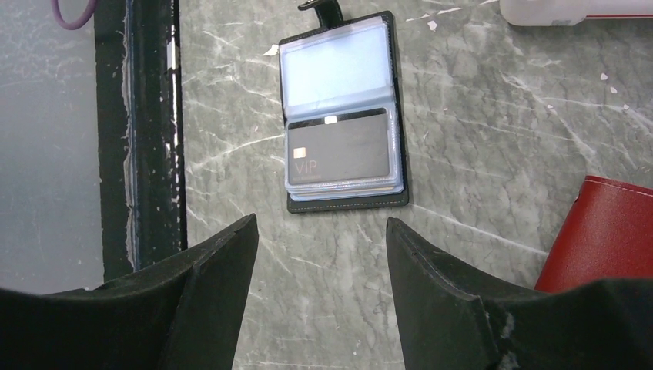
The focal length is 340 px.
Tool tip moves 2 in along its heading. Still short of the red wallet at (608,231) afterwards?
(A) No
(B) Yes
A

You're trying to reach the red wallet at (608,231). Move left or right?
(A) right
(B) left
A

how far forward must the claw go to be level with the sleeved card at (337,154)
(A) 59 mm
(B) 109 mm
B

